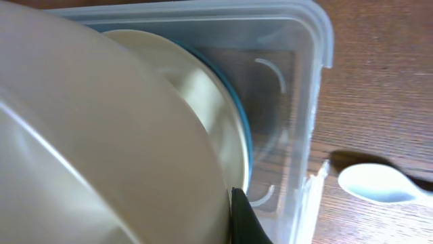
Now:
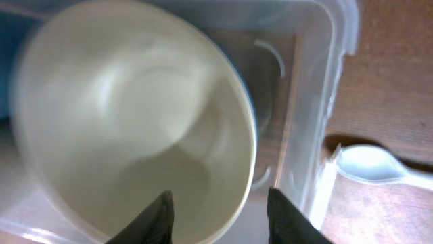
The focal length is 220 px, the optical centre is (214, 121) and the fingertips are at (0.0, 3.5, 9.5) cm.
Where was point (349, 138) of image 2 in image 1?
[356, 156]
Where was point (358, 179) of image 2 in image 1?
[368, 200]
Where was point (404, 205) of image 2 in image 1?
[422, 228]
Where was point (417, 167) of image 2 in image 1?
[430, 187]
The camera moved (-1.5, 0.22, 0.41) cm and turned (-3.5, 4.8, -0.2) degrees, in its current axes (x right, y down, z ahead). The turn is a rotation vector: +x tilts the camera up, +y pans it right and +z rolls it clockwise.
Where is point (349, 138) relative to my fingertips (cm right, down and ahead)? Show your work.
Match in image 1: (356, 156)
Lens distortion: small
With the camera's turn undone = (356, 156) rotated by (3.5, -4.8, 0.2) degrees = (330, 141)
Disparity in x = 330 - 349 = -19 px
Pixels from centre = 330 - 214 = 116 px
Depth = (focal length × move right - pixels from centre × move ahead) / disparity = (220 × (-1.5) - 116 × 0.41) / (-19) = (-330 - 47.56) / (-19) = -377.56 / (-19) = 19.9 cm
Right of the camera = (x - centre x) × depth / focal length = (349 - 214) × 19.9 / 220 = 12.2 cm
Down from the camera = (y - centre y) × depth / focal length = (138 - 121) × 19.9 / 220 = 1.5 cm
Offset = (right, down, depth) - fingertips = (12.2, 1.5, 19.9) - (0.0, 3.5, 9.5) = (12.2, -2.0, 10.4) cm
Would closing now pinch that exact spot? no
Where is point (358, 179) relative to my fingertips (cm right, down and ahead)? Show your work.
Match in image 1: (368, 200)
Lens distortion: small
With the camera's turn undone = (368, 200) rotated by (3.5, -4.8, 0.2) degrees = (339, 182)
Disparity in x = 339 - 358 = -19 px
Pixels from centre = 339 - 214 = 125 px
Depth = (focal length × move right - pixels from centre × move ahead) / disparity = (220 × (-1.5) - 125 × 0.41) / (-19) = (-330 - 51.25) / (-19) = -381.25 / (-19) = 20.1 cm
Right of the camera ≈ 13.3 cm
Down from the camera ≈ 5.4 cm
Offset = (right, down, depth) - fingertips = (13.3, 5.4, 20.1) - (0.0, 3.5, 9.5) = (13.3, 1.9, 10.6) cm
Would closing now pinch that exact spot? no
